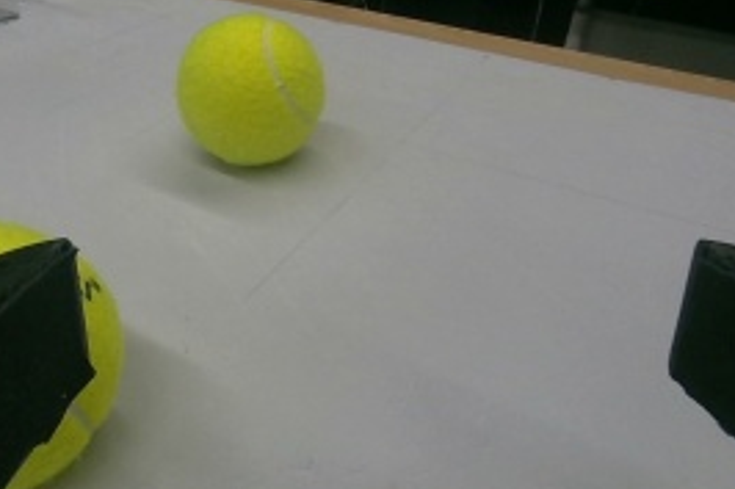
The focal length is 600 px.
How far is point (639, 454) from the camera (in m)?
0.166
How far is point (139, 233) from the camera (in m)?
0.239
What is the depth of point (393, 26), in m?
0.479
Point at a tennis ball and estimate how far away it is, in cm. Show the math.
Location: (250, 70)
Endpoints: (251, 15), (251, 164)
Size in the image = 164 − 15 = 149 px
Actual size ≈ 6.1 cm
Distance = focal length × actual size / size in the image = 600 × 6.1 / 149 = 24.6 cm
